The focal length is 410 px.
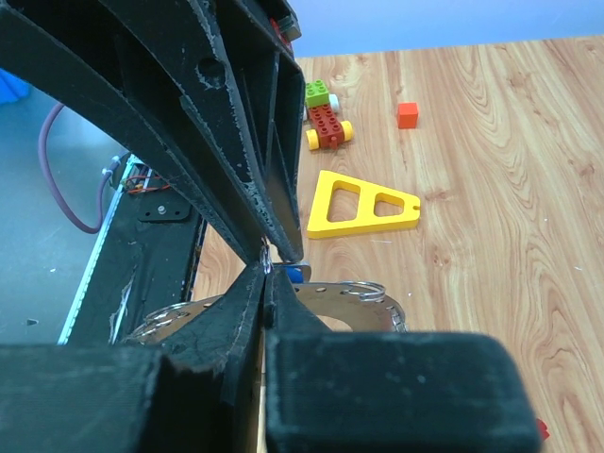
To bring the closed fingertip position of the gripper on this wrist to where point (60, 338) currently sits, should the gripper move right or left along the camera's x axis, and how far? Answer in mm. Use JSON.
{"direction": "left", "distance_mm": 251}

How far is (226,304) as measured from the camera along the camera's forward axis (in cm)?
10.2

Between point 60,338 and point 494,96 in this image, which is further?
point 494,96

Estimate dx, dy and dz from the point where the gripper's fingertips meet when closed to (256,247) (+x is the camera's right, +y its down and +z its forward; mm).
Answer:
(-5, -9, 12)

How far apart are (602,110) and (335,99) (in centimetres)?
35.9

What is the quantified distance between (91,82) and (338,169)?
0.444m

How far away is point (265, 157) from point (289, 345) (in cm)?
11.6

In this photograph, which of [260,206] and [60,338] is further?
[60,338]

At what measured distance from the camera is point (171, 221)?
1.671ft

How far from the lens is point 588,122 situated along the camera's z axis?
1.805 feet

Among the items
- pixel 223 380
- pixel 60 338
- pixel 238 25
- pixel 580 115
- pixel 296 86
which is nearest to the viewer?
pixel 223 380

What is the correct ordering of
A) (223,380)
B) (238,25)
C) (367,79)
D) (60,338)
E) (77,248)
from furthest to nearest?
(367,79) > (77,248) > (60,338) > (238,25) > (223,380)

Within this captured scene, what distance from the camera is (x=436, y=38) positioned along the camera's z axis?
0.719 metres

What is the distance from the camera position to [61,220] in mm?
530

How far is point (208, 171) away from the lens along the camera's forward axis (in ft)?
0.475

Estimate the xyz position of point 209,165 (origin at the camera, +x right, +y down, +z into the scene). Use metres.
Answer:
(-0.034, -0.022, 0.147)

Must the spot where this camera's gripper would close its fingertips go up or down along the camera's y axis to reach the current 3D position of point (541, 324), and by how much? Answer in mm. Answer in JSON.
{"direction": "down", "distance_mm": 77}

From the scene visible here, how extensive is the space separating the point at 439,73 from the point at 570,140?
214 millimetres

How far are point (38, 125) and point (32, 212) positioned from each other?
8.13 inches

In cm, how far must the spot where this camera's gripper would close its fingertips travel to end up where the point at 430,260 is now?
33.8

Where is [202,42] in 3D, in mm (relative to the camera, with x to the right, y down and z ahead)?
(-27, -49, 106)

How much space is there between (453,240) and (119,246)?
0.399 meters

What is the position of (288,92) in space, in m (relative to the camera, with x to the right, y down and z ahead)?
(-0.006, -0.056, 0.169)

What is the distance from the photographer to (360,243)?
1.544 feet

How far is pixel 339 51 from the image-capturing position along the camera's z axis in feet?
2.433

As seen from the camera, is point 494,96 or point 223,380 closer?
point 223,380

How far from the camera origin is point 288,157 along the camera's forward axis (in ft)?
0.550
